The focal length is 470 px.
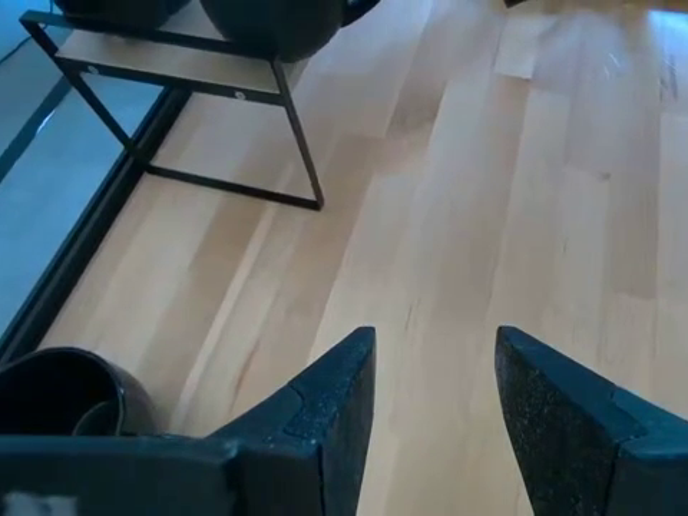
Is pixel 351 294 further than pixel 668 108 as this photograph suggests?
No

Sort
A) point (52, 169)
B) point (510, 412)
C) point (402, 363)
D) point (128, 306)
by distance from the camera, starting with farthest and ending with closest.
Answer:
point (52, 169), point (128, 306), point (402, 363), point (510, 412)

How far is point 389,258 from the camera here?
0.437 meters

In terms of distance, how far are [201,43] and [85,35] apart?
0.130 meters

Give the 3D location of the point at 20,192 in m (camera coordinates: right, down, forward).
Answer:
(-1.155, -0.234, 1.782)

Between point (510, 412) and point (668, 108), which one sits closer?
point (510, 412)

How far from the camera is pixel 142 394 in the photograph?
362mm

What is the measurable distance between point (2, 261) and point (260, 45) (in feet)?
5.550

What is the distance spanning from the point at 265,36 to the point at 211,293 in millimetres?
232

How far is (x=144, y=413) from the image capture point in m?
0.347

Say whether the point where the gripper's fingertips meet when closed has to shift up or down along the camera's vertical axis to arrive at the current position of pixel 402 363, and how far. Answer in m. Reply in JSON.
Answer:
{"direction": "down", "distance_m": 0.069}

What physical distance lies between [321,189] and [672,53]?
17.67 inches

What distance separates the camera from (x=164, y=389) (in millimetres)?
408

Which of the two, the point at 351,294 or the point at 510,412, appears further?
the point at 351,294

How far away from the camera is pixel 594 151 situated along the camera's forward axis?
18.23 inches

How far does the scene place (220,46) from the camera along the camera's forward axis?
33.0 centimetres

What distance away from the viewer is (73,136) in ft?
6.160

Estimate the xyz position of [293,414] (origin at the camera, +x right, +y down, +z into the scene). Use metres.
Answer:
(-0.007, 0.022, 0.065)

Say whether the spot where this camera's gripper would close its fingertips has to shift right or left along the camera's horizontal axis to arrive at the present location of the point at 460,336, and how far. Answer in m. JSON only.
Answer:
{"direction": "right", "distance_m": 0.080}

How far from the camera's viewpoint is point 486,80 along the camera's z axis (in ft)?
1.729

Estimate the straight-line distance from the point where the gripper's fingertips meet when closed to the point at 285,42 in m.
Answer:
0.280

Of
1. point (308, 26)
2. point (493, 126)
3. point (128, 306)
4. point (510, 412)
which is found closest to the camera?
point (510, 412)

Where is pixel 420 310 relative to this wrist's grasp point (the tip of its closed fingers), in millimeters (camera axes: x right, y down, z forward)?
(48, 26, 301)

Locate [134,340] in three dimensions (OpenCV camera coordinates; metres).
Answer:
(-0.186, 0.074, 0.433)

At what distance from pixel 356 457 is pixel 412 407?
0.308 meters

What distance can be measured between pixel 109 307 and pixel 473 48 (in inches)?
19.41

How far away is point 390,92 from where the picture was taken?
0.537 metres
